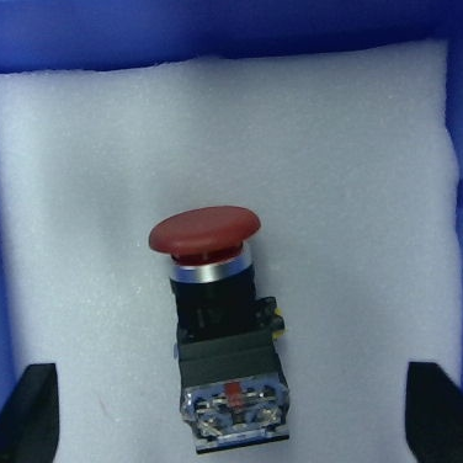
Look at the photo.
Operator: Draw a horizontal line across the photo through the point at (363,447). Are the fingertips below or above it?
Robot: Above
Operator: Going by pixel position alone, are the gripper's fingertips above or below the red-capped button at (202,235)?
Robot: Below
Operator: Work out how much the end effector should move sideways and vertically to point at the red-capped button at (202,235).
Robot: 0.01 m left, 0.03 m up
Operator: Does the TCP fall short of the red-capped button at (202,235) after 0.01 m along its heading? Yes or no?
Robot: Yes
